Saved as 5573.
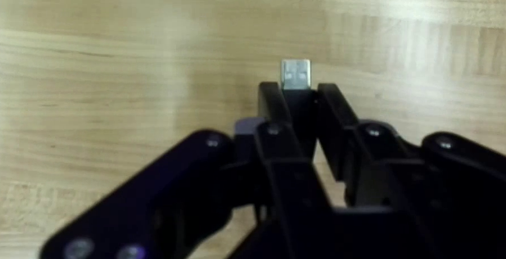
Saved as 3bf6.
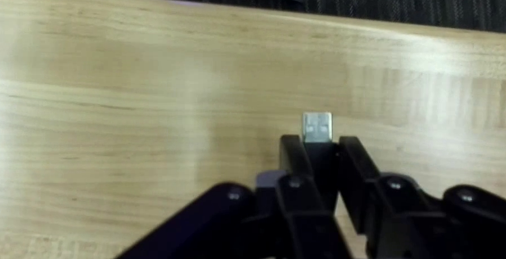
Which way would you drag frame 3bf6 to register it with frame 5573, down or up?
up
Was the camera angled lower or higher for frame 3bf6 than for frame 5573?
higher
